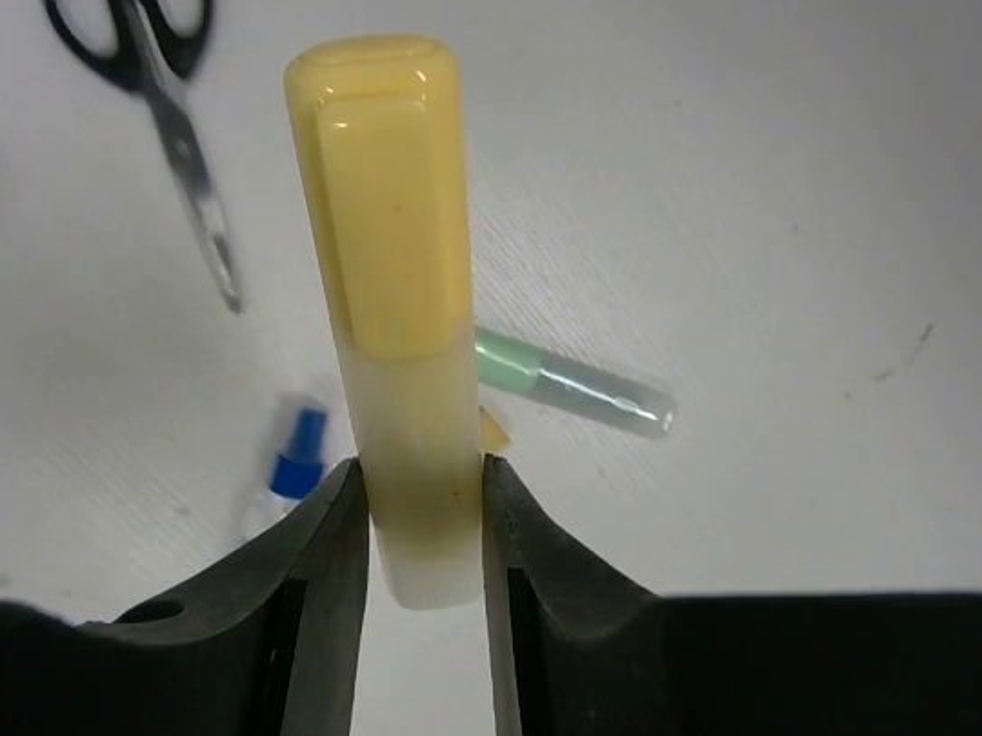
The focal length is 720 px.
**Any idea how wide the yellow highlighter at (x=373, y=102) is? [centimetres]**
2.3

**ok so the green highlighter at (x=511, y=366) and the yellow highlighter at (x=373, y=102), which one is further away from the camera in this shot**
green highlighter

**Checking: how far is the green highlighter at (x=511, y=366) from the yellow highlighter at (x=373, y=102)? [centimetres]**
23.3

